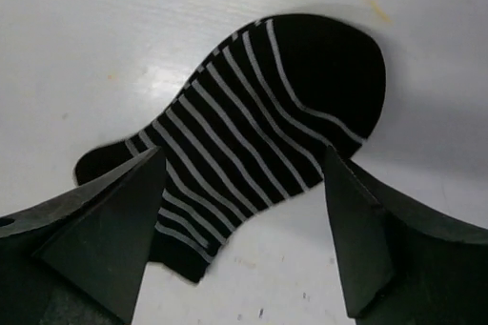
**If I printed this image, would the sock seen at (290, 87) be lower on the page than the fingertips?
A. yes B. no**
B

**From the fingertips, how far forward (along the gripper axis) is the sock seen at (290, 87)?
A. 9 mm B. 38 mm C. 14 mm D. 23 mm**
B

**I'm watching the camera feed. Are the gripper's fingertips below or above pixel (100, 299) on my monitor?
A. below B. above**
B

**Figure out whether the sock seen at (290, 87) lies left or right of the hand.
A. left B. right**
B

